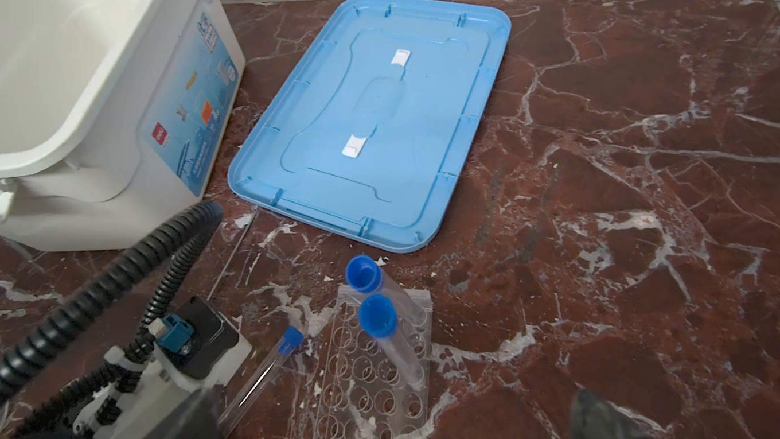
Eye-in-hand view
tool tip to the rack at (370, 404) - 23.4 cm
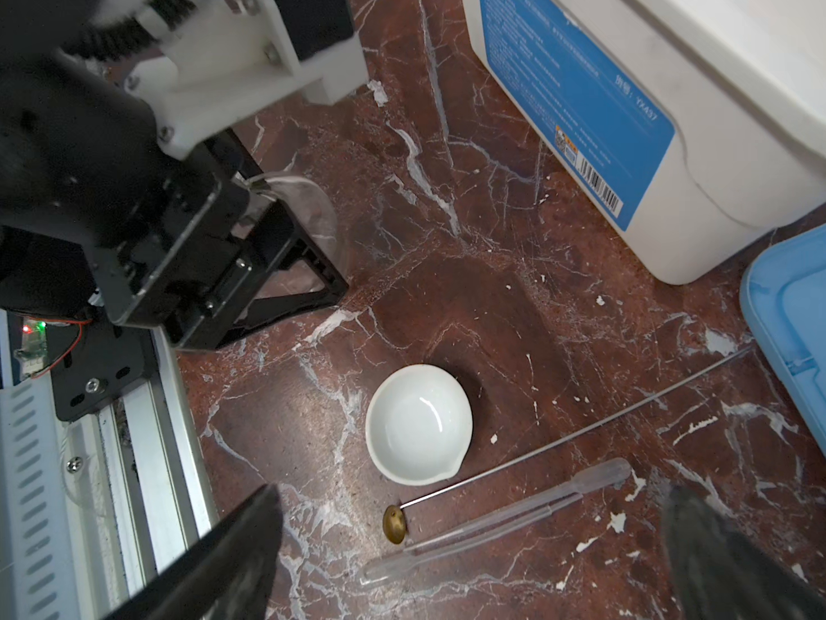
tool tip to the thin rod at (586, 430) - 16.5 cm
